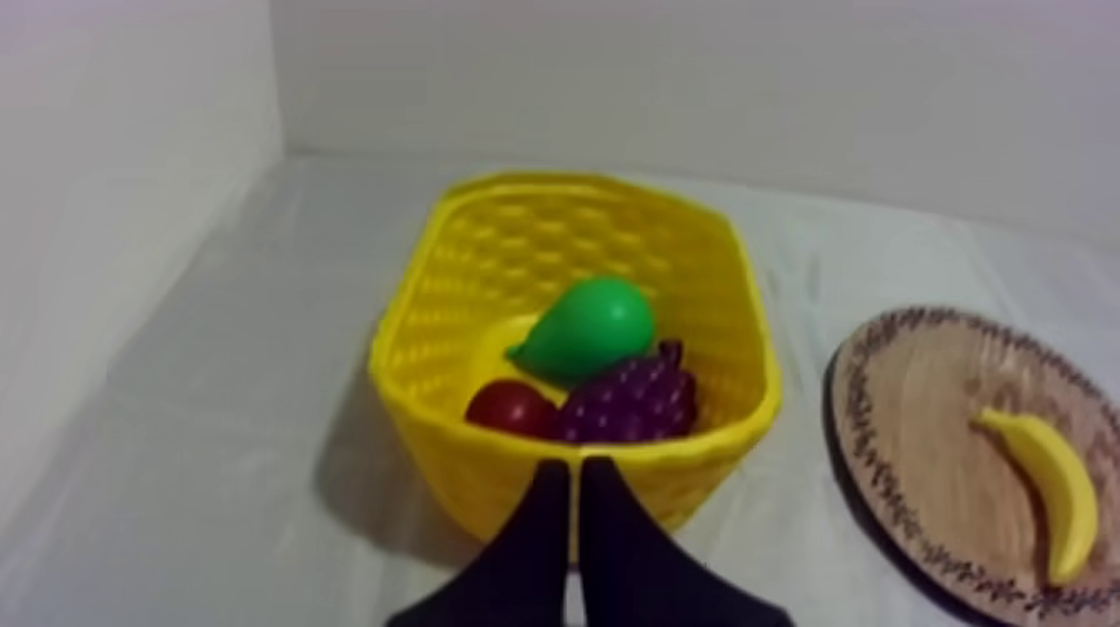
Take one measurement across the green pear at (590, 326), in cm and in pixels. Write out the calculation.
Actual size ≈ 9.6 cm
Edge pixels: (515, 363), (649, 299)
Size in the image = √((649 - 515)² + (363 - 299)²) = 148 px
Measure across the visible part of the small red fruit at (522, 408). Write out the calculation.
Actual size ≈ 4.7 cm
Edge pixels: (472, 398), (557, 415)
Size in the image = √((557 - 472)² + (415 - 398)²) = 87 px
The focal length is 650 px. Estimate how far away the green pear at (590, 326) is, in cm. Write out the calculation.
Depth = focal length · actual size / size in the image = 650 · 9.6 / 148 = 42.2 cm
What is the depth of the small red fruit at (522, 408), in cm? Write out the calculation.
Depth = focal length · actual size / size in the image = 650 · 4.7 / 87 = 35.1 cm
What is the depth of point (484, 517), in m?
0.273
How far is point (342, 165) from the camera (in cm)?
67.9
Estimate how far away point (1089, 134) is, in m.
0.573
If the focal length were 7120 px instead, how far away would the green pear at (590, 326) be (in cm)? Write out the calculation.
Depth = focal length · actual size / size in the image = 7120 · 9.6 / 148 = 461.8 cm
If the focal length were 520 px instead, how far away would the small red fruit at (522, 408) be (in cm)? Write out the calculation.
Depth = focal length · actual size / size in the image = 520 · 4.7 / 87 = 28.1 cm
